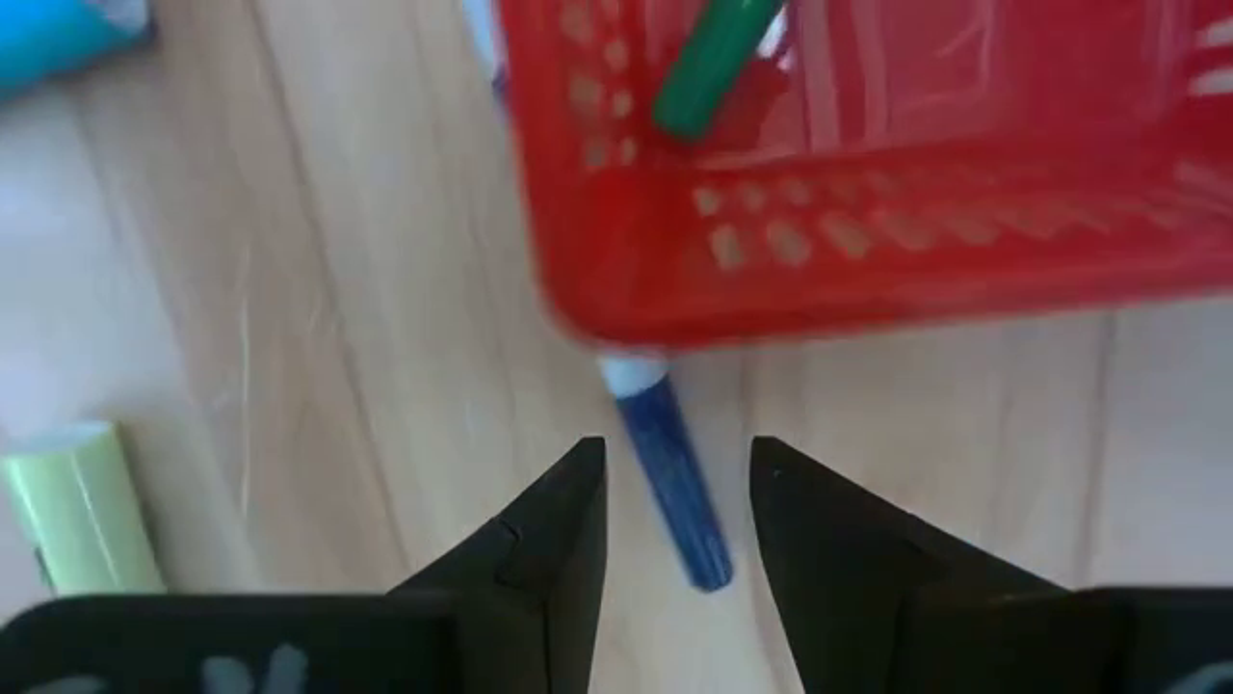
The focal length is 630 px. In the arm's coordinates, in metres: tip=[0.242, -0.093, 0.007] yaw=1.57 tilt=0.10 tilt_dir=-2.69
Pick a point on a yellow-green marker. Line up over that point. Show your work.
Yellow-green marker: at (66, 471)
Spot straight below the gripper: (676, 431)
Error right in the picture ~ -0.121 m
Error up in the picture ~ -0.009 m
Picture right, in the arm's axes = (cos(yaw), sin(yaw)) = (cos(1.57), sin(1.57)) = (0.001, 1.000)
Picture up, in the arm's axes = (-sin(yaw), cos(yaw)) = (-1.000, 0.001)
Move = error right * picture right + error up * picture up = -0.121 * (0.001, 1.000) + (-0.009) * (-1.000, 0.001) = (0.009, -0.121) m
Target = tip + move = (0.242, -0.093) + (0.009, -0.121) = (0.251, -0.214) m
Distance to move = sqrt(0.009**2 + (-0.121)**2) = 0.121 m
Lined up already (within 0.02 m)? 0.121 >= 0.02, so no
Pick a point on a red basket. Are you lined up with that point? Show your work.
Red basket: at (960, 162)
Spot straight below the gripper: (676, 431)
Error right in the picture ~ 0.046 m
Error up in the picture ~ 0.050 m
Picture right, in the arm's axes = (cos(yaw), sin(yaw)) = (cos(1.57), sin(1.57)) = (0.001, 1.000)
Picture up, in the arm's axes = (-sin(yaw), cos(yaw)) = (-1.000, 0.001)
Move = error right * picture right + error up * picture up = 0.046 * (0.001, 1.000) + 0.050 * (-1.000, 0.001) = (-0.050, 0.046) m
Target = tip + move = (0.242, -0.093) + (-0.050, 0.046) = (0.192, -0.047) m
Distance to move = sqrt((-0.050)**2 + 0.046**2) = 0.068 m
Lined up (within 0.02 m)? 0.068 >= 0.02, so no
